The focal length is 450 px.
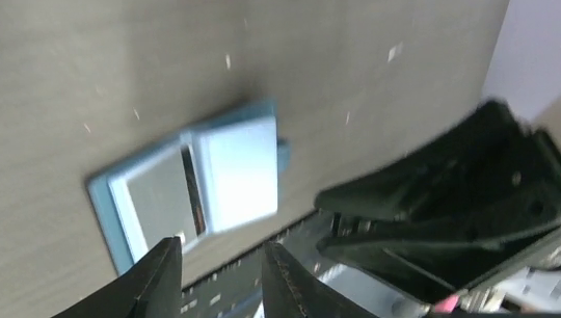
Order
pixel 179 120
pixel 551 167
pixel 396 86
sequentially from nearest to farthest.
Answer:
1. pixel 551 167
2. pixel 179 120
3. pixel 396 86

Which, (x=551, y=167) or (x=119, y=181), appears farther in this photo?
(x=119, y=181)

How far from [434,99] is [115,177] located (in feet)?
1.540

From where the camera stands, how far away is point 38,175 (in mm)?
251

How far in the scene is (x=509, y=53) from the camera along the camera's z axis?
73.1 centimetres

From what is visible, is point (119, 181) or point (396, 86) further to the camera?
point (396, 86)

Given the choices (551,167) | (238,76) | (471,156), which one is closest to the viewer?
(551,167)

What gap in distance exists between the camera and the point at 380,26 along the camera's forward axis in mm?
462

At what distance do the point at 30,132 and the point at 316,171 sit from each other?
29.8 cm

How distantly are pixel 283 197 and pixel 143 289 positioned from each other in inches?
14.14

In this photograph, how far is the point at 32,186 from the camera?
0.250 m

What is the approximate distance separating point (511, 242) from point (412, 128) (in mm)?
385

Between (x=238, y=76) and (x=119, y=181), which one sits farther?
(x=238, y=76)

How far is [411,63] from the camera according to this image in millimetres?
541

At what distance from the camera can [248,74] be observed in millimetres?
351

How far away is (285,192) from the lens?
450 mm

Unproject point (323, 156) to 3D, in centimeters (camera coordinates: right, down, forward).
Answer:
(4.3, -0.2, 47.7)

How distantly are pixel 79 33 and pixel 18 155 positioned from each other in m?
0.077

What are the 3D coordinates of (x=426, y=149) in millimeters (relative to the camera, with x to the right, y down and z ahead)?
(87, -5, 285)

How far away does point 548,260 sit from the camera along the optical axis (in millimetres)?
268

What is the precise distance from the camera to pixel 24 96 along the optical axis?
0.230m

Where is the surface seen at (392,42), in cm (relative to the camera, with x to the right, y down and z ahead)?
(11.4, -12.0, 49.1)

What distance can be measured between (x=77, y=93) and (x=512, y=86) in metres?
0.689
